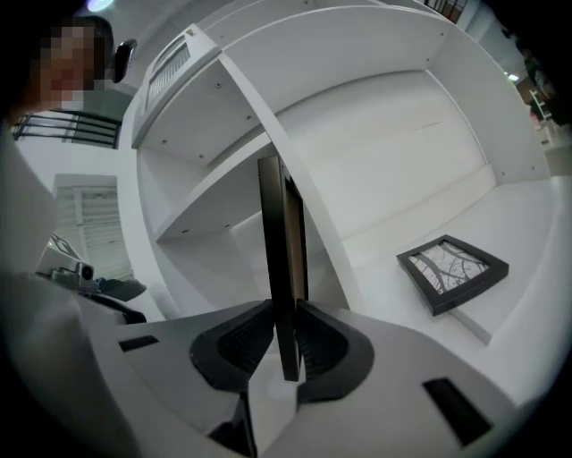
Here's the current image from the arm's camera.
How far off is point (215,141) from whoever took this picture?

About 12.9 in from the camera.

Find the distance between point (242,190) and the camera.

Looks like 7.5 in.

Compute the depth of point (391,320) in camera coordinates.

Estimated at 5.1 in.

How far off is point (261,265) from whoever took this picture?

16.1 in from the camera.

